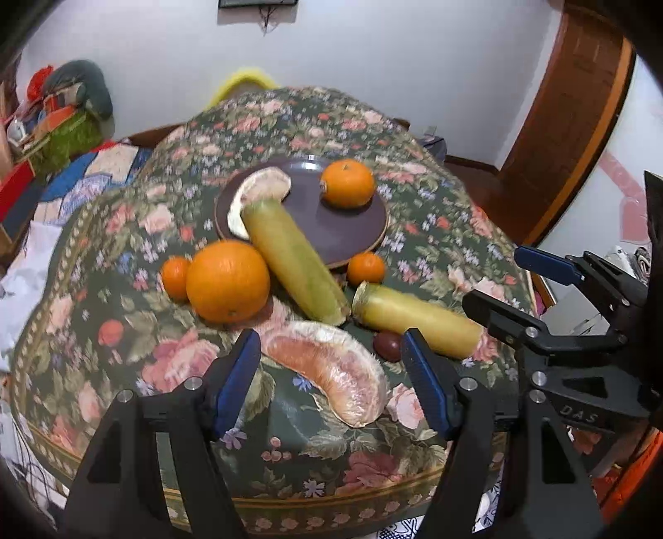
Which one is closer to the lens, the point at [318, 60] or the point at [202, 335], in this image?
Weighing the point at [318, 60] against the point at [202, 335] for camera distance, the nearer is the point at [202, 335].

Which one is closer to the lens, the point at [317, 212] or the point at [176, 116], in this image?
Weighing the point at [317, 212] against the point at [176, 116] for camera distance, the nearer is the point at [317, 212].

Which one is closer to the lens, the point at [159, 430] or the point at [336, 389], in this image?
Weighing the point at [159, 430] against the point at [336, 389] for camera distance, the nearer is the point at [159, 430].

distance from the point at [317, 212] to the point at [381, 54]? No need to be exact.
The segment joining the point at [317, 212] and the point at [381, 54] has a length of 1445 millimetres.

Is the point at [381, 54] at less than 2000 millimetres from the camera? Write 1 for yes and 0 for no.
1

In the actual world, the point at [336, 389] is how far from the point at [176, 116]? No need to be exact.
Measured point to point, the point at [336, 389] and the point at [176, 116] are 1635 millimetres apart.

